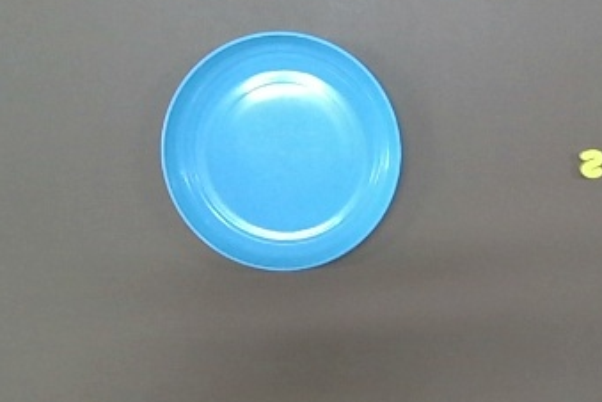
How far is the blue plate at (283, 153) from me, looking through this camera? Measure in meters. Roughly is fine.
0.58 m

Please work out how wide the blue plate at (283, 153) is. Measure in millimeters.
197 mm

